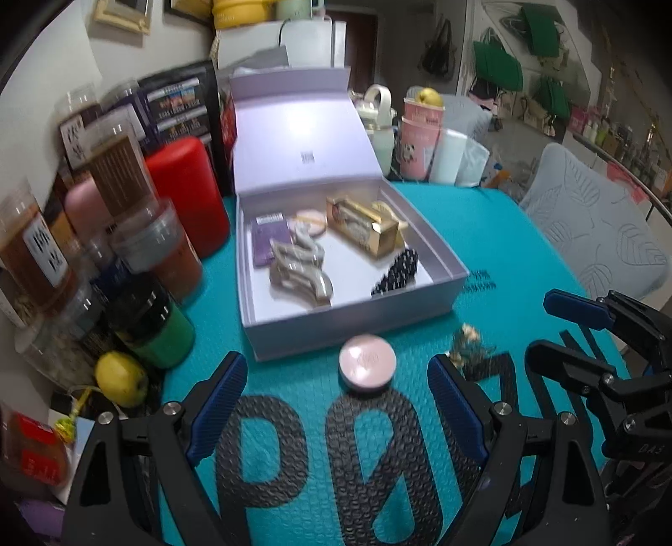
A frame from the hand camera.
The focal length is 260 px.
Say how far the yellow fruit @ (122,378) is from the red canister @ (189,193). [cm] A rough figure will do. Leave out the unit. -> 22
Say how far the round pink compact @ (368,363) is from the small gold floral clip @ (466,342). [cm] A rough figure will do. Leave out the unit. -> 10
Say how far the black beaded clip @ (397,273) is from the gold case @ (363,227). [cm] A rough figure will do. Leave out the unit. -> 8
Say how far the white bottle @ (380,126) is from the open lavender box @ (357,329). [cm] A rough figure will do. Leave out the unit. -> 37
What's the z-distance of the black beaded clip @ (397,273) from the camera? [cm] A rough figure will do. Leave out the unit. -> 28
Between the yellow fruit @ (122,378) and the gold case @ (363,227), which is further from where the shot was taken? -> gold case
